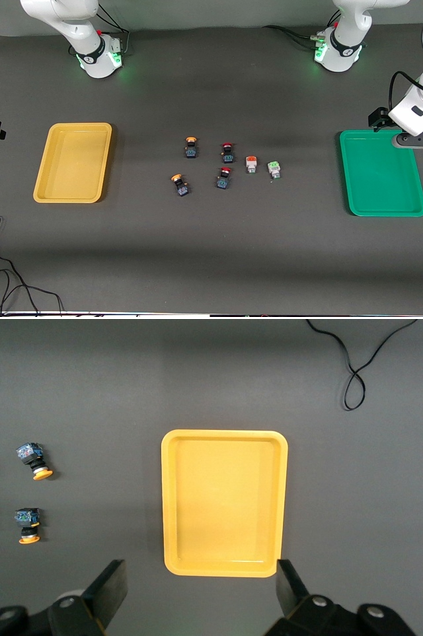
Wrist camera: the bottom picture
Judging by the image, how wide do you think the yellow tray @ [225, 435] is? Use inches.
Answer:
10.4 in
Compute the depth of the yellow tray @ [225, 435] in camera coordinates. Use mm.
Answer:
531 mm
